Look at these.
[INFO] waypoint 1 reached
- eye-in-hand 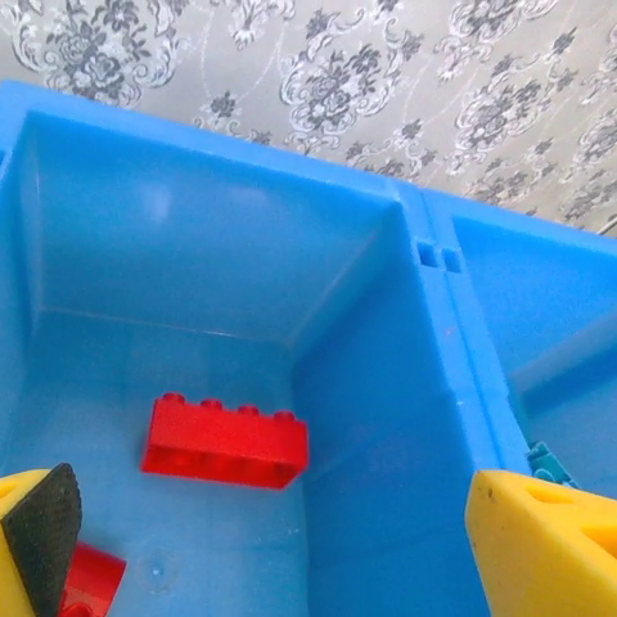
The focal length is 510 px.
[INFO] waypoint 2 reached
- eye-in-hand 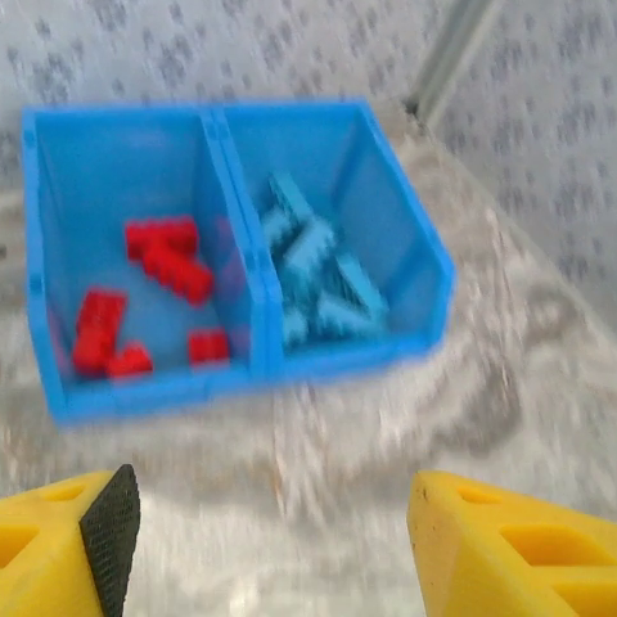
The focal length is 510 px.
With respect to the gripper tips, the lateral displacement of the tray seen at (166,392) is 7.1 cm to the left.
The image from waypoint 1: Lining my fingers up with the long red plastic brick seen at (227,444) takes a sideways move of 1.6 cm to the left.
